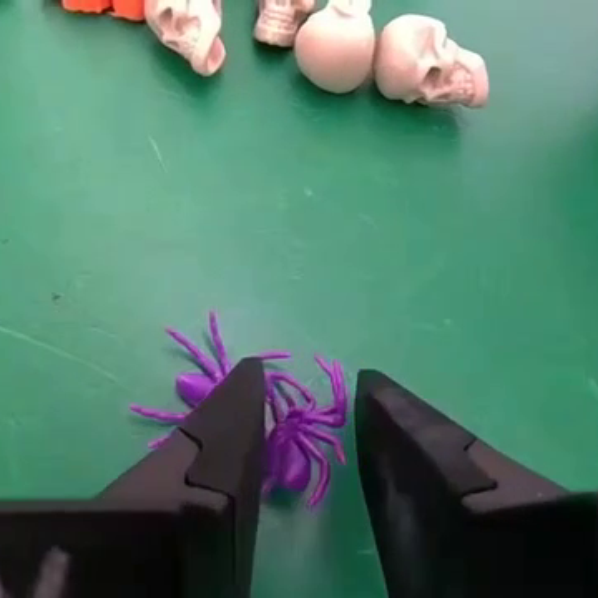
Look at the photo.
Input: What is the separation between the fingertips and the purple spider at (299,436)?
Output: 0.4 inches
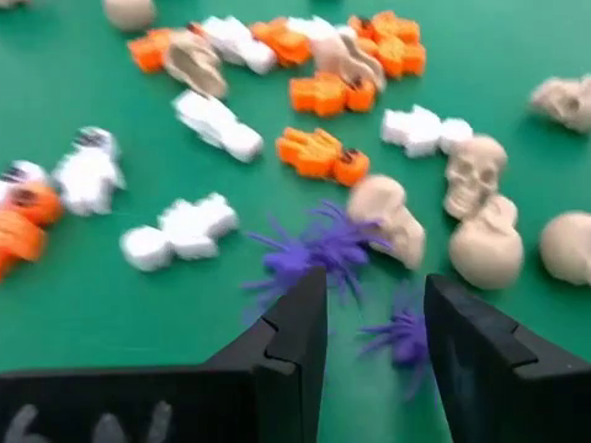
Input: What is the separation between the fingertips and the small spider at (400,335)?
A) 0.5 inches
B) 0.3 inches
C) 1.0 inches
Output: C) 1.0 inches
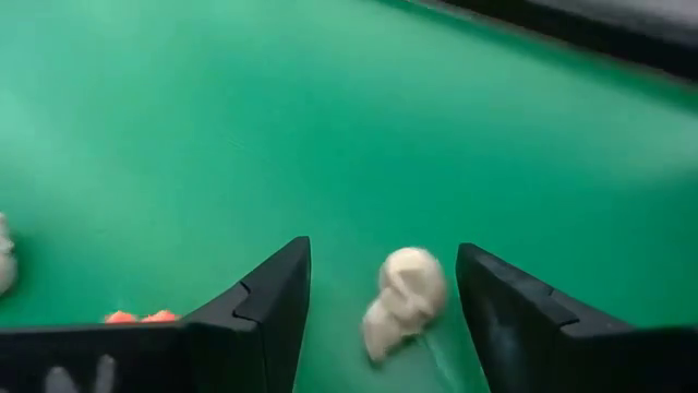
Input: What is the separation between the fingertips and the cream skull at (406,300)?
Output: 0.6 inches
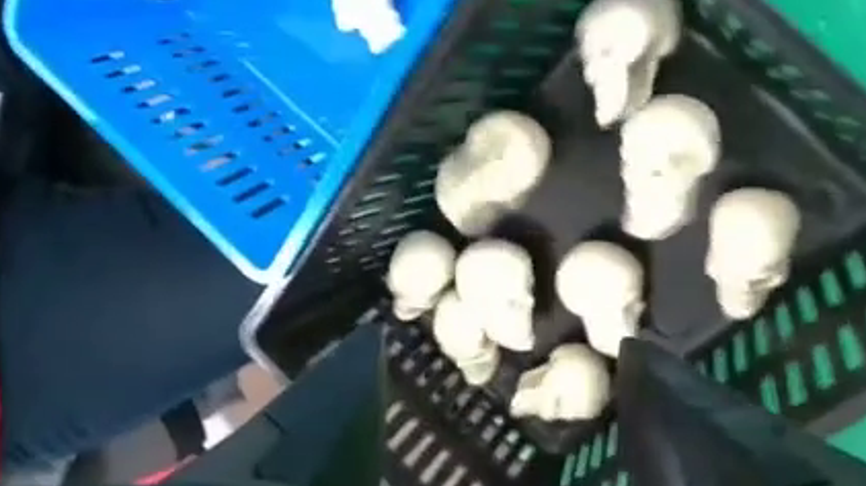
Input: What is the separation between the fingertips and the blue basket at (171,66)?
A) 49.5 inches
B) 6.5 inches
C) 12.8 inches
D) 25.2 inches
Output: B) 6.5 inches
